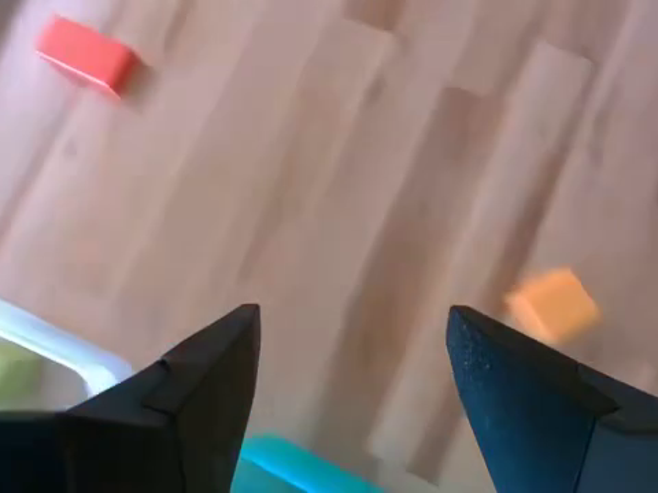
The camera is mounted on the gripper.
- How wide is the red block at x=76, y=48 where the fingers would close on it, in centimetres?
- approx. 3.3 cm
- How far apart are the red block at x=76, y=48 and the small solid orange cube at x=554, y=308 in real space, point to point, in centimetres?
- approx. 33.4 cm
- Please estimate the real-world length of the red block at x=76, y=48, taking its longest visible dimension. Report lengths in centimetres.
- approx. 6.5 cm
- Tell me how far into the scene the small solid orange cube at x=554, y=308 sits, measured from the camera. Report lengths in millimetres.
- approx. 235 mm
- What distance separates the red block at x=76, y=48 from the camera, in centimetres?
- approx. 28.9 cm
